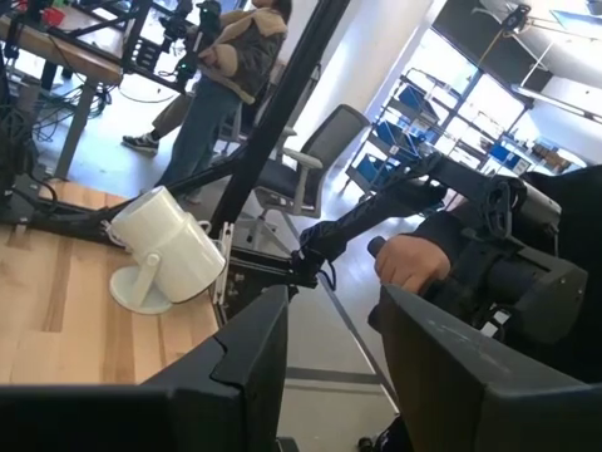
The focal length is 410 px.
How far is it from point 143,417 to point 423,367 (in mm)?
58

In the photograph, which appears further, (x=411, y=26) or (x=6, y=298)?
(x=411, y=26)

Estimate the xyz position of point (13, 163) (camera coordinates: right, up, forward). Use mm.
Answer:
(-417, 90, 583)

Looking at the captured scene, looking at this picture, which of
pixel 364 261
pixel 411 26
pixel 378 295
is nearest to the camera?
pixel 378 295

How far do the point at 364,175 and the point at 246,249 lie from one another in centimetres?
414.9

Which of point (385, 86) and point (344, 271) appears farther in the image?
point (385, 86)

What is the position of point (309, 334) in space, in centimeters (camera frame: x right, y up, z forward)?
(4.6, -61.2, 228.7)

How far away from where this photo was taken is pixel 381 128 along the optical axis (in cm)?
476.5

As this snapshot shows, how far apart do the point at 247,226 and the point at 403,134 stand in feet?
8.702

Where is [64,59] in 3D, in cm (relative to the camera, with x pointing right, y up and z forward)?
(-95.2, 67.0, 162.8)

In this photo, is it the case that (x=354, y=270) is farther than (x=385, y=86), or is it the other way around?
(x=385, y=86)

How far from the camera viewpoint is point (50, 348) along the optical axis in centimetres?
48.8

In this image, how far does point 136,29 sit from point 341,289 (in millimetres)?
2054

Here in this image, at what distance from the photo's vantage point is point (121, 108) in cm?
327.0

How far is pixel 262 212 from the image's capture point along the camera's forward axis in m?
3.059

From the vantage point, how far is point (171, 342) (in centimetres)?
59.2

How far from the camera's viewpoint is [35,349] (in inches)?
18.77

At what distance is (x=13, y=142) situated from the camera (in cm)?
55.4

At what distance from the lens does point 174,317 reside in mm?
642

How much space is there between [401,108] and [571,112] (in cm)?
209.1

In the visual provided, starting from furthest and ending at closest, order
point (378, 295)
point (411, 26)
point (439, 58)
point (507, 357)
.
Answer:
1. point (439, 58)
2. point (411, 26)
3. point (378, 295)
4. point (507, 357)

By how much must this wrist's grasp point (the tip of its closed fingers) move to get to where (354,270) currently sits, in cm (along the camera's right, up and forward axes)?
(43.4, -35.1, 327.4)

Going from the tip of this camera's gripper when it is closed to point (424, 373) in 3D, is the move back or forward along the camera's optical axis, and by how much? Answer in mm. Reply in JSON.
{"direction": "back", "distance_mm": 31}

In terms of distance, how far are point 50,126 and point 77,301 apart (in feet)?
8.078

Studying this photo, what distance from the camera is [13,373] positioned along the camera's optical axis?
43.9 cm

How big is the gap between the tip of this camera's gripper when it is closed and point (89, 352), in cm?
50.6

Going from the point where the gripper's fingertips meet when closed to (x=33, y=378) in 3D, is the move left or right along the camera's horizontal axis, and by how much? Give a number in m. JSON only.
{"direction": "left", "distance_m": 0.308}
